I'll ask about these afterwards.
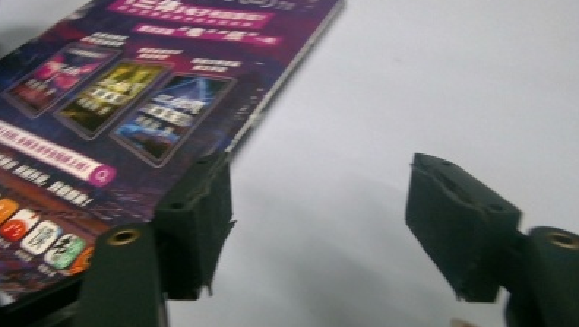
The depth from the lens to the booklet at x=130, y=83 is 19cm.
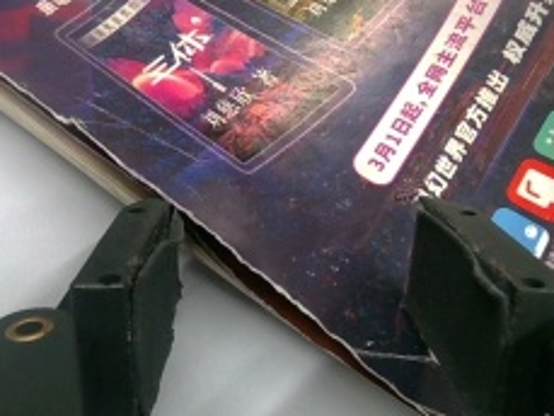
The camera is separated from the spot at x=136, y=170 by 9cm.
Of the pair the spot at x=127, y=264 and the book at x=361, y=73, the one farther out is the book at x=361, y=73.
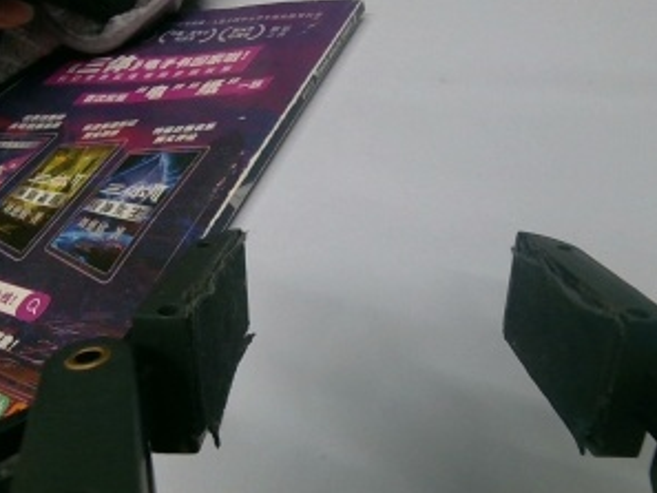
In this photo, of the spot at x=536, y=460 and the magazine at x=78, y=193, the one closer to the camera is the spot at x=536, y=460.
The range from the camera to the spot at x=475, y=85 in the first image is 18cm.
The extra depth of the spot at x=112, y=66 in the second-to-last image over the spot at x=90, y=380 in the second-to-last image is 4cm.
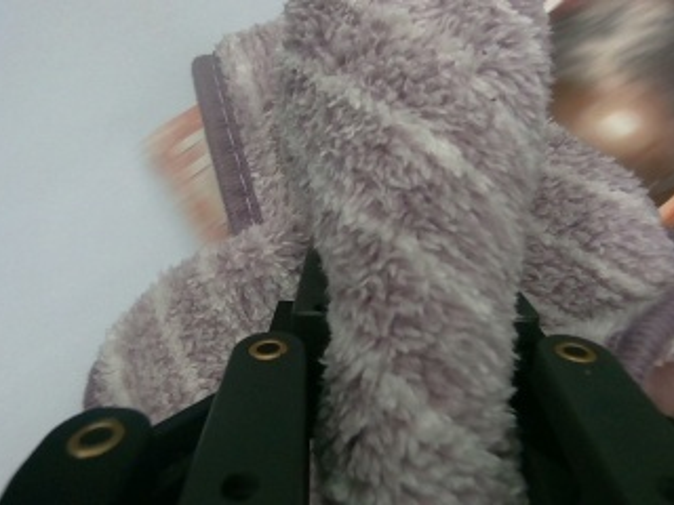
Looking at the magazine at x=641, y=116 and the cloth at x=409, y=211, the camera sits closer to the cloth.
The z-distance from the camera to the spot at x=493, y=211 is 7cm.
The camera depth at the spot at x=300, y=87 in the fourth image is 9cm.
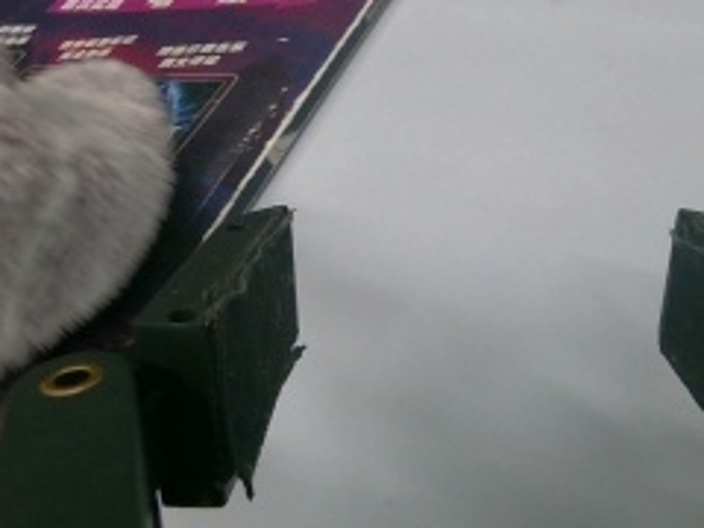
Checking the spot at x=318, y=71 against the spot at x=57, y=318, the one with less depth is the spot at x=57, y=318.
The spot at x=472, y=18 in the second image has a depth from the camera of 14cm.
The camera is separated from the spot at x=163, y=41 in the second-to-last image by 20cm.
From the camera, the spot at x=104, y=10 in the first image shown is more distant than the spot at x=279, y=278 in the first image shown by 13cm.
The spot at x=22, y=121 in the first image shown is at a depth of 18cm.
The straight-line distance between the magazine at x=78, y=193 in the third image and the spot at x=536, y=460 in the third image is 19cm.
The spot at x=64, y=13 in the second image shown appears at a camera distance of 11cm.
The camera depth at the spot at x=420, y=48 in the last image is 19cm.
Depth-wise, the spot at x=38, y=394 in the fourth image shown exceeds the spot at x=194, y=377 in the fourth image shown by 4cm.
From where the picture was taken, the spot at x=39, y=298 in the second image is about 10cm away.
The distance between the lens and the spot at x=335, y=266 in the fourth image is 8cm.
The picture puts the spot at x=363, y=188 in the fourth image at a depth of 8cm.
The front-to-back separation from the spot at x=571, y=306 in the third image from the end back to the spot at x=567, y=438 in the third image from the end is 3cm.
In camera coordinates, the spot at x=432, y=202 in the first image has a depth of 8cm.
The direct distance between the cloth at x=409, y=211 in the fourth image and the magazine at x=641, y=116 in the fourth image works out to 10cm.
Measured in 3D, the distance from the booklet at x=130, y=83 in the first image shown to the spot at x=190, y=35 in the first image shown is 6cm.
